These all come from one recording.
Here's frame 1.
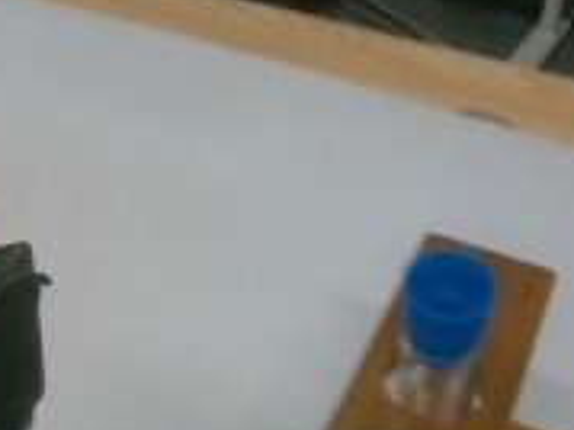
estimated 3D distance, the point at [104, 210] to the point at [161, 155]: 0.047 meters.
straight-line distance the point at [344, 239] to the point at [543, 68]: 1.442 meters.
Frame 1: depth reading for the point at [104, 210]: 0.330 meters.
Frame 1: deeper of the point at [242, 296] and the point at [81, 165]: The point at [81, 165].
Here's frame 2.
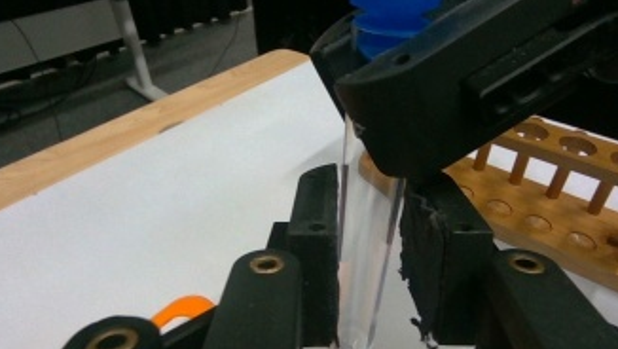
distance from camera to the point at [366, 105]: 0.071 meters.
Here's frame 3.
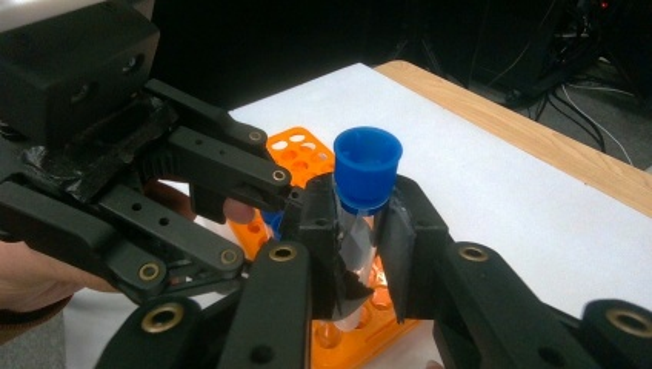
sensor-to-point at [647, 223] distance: 0.315 meters.
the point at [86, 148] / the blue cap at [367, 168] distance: 0.098 meters.
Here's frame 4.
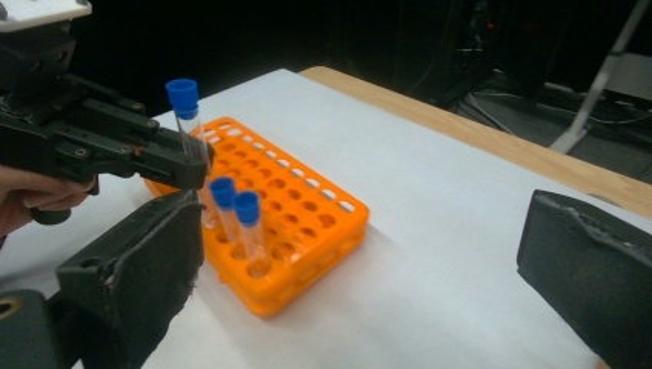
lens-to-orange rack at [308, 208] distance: 0.301 meters.
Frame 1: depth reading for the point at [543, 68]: 1.598 meters.
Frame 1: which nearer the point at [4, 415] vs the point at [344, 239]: The point at [4, 415].
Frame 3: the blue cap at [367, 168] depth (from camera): 0.065 meters.
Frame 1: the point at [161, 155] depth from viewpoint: 0.360 meters.
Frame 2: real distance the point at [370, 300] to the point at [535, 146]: 0.210 meters.
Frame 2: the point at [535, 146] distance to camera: 0.253 meters.
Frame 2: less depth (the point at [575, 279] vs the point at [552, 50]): The point at [552, 50].
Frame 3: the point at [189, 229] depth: 0.104 meters.
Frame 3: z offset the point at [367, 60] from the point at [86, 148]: 1.379 meters.
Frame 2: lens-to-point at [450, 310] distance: 0.072 meters.
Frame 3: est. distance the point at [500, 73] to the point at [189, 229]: 1.595 meters.
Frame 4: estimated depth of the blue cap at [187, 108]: 0.172 meters.
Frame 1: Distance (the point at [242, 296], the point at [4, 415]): 0.210 meters.
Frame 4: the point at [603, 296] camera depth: 0.066 meters.
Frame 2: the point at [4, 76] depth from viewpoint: 1.829 meters.
